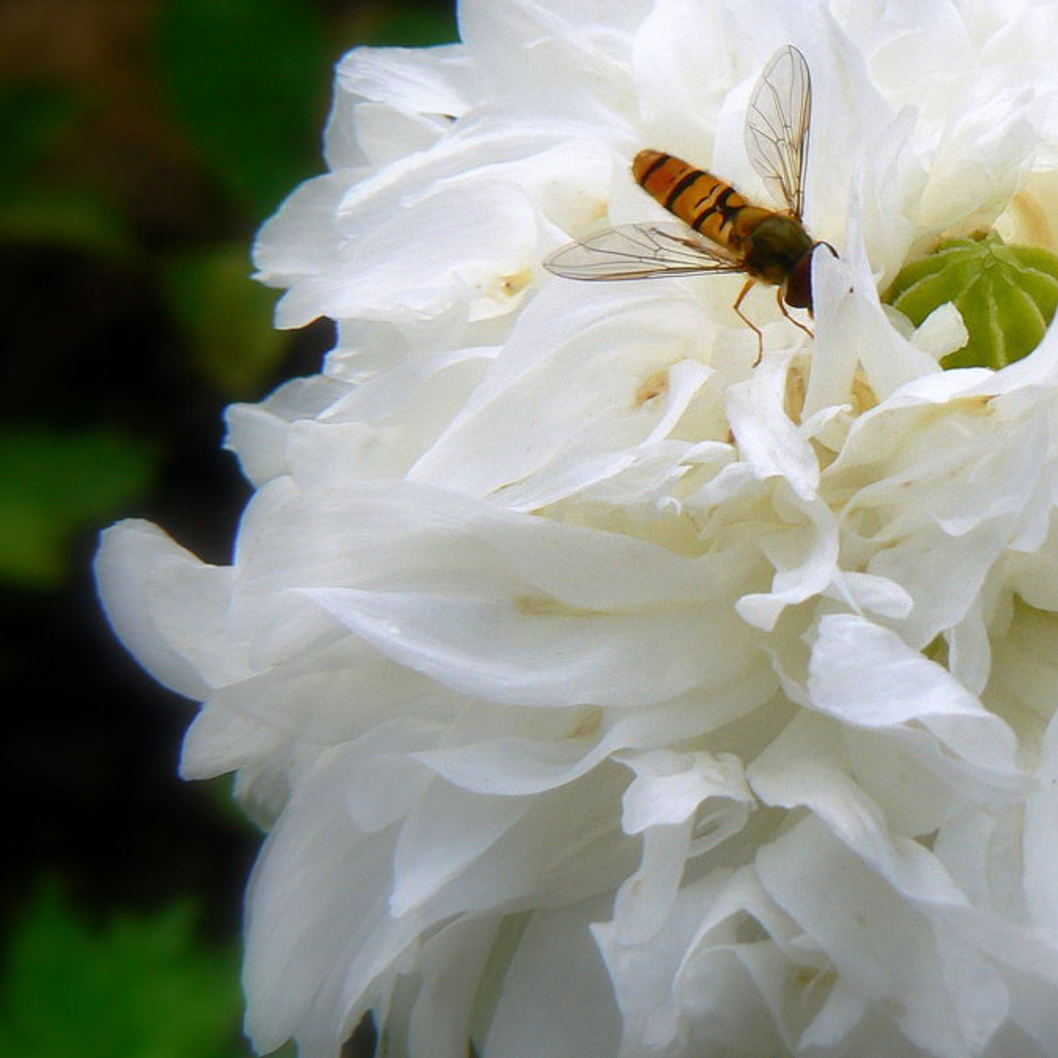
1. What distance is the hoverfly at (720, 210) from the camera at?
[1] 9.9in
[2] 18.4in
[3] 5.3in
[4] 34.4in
[3] 5.3in
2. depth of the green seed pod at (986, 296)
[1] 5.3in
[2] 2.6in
[1] 5.3in
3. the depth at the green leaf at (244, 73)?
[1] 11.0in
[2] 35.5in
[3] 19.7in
[1] 11.0in
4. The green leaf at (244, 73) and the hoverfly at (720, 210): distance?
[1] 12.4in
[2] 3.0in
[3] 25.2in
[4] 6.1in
[4] 6.1in
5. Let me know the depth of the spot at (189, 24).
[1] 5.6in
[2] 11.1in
[2] 11.1in
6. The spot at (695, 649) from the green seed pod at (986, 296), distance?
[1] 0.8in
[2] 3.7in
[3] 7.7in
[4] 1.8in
[1] 0.8in
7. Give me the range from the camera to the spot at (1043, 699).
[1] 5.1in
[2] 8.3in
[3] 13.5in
[1] 5.1in
